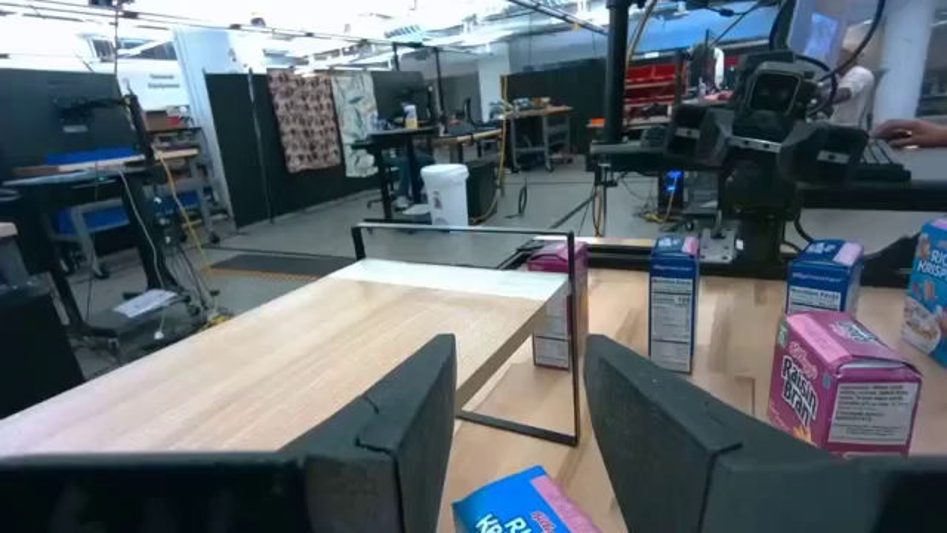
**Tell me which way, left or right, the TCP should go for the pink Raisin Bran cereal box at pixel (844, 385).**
right

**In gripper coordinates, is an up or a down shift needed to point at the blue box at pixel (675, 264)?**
down

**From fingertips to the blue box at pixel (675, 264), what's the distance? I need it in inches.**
about 15 inches

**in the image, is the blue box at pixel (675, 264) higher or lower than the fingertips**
higher

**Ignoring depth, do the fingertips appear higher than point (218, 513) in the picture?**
yes

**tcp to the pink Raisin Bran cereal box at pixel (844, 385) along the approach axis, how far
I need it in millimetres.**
about 115 millimetres

